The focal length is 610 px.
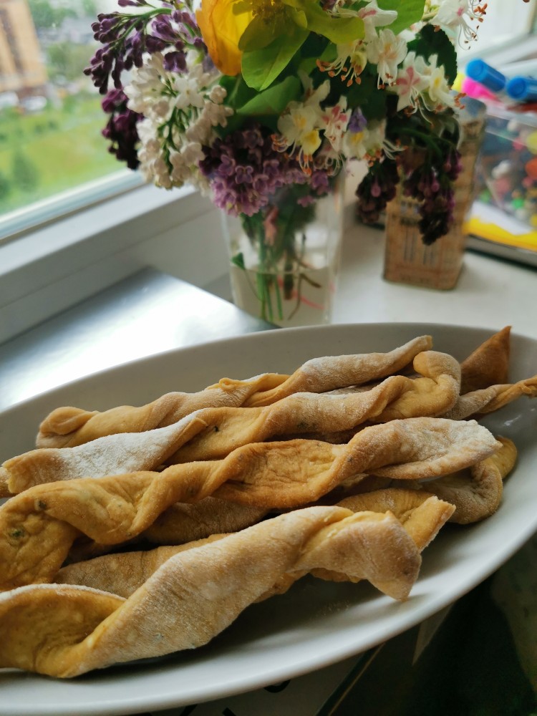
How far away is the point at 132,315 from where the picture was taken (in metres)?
0.76

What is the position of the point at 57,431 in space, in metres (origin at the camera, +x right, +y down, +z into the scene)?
(-0.16, 0.06, 0.48)

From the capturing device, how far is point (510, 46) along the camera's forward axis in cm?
152

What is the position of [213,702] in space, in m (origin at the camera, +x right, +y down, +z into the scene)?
(-0.04, 0.22, 0.40)

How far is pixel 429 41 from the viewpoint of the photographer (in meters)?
0.52

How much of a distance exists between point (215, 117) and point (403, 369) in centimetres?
26

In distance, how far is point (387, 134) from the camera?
57cm

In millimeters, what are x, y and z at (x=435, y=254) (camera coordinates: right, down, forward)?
(226, -140, 831)

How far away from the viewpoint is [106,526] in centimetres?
38

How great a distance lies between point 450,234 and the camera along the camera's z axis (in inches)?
31.2

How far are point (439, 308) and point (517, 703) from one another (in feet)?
1.59

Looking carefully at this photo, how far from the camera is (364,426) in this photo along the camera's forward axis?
0.44 meters

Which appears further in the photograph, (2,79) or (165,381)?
(2,79)

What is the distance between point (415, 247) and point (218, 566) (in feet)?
1.99

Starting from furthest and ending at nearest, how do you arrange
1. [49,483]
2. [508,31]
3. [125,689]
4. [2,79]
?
[508,31] → [2,79] → [49,483] → [125,689]

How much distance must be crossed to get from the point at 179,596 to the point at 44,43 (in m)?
0.78

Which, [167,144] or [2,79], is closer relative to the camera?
[167,144]

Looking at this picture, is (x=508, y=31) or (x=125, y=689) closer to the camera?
(x=125, y=689)

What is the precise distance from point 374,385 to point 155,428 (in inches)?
6.9

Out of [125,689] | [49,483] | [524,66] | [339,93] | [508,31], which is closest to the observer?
[125,689]

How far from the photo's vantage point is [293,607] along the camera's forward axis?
1.32 feet

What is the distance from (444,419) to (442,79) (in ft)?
0.96

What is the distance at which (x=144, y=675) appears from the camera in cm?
34
